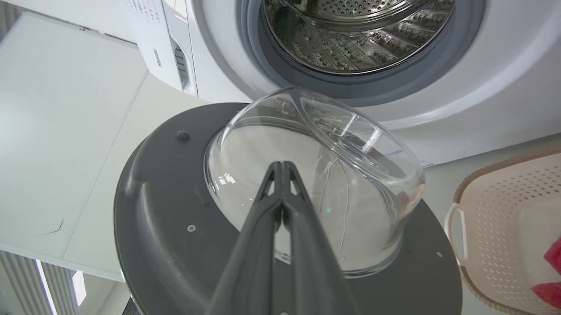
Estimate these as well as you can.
From the lens, the surface at <513, 264> is about 39.8cm away.
The camera is separated from the surface at <374, 15> by 59.6cm.
From the viewpoint of this photo, the surface at <269, 52> is 42.3cm away.
Comparing how far the surface at <186, 78> and the surface at <344, 13> are from the camera, the farther is the surface at <344, 13>.
Measured from the camera, the surface at <58, 53> is 99.4cm away.
The picture puts the surface at <468, 98> at a depth of 37.4cm.
